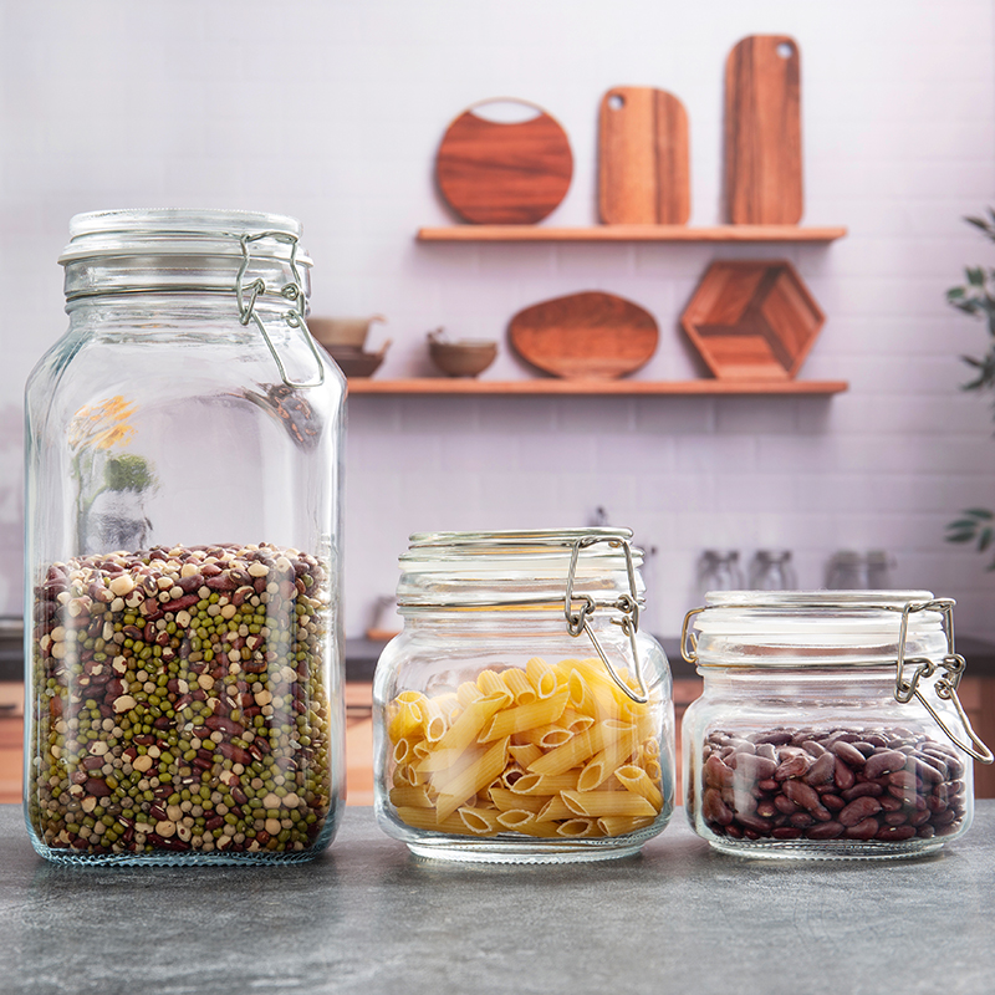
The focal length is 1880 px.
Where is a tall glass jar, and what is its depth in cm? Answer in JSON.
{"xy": [184, 549], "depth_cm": 67.8}
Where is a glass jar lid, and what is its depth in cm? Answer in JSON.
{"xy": [198, 265], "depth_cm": 69.0}
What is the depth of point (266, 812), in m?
0.663
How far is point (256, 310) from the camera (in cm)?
70.3
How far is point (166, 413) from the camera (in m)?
0.687
